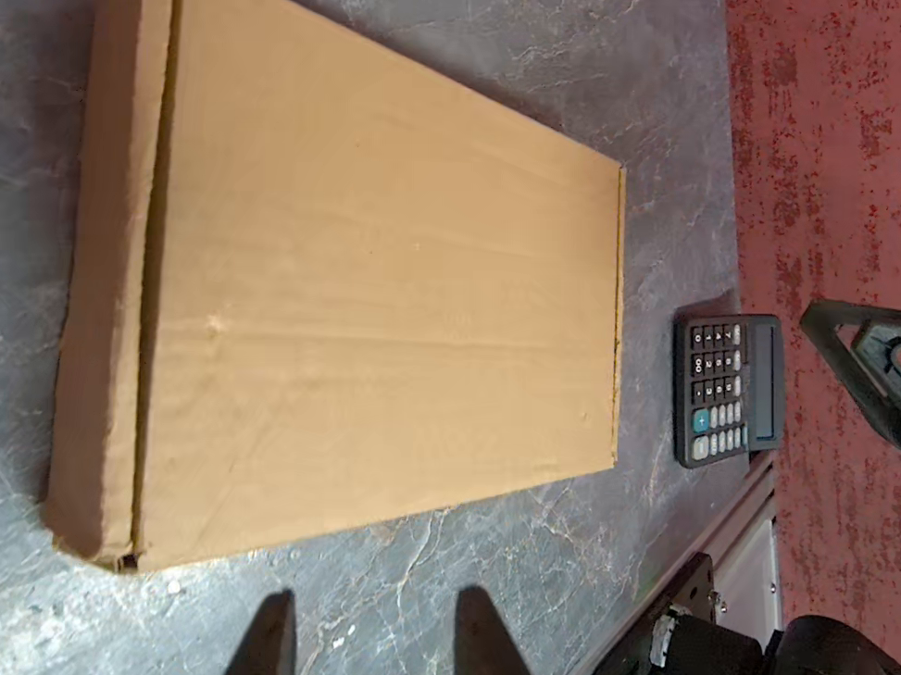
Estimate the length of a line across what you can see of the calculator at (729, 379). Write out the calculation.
Real span: about 11.6 cm
Edges: (729, 316), (729, 456)
Span in pixels = 456 - 316 = 140 px
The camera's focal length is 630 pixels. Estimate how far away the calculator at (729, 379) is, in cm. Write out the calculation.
Depth = focal length * real span / span in pixels = 630 * 11.6 / 140 = 52.2 cm
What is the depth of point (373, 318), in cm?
22.6
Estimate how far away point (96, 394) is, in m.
0.169
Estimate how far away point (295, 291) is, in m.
0.203
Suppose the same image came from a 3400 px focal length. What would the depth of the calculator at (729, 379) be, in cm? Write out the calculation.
Depth = focal length * real span / span in pixels = 3400 * 11.6 / 140 = 281.7 cm
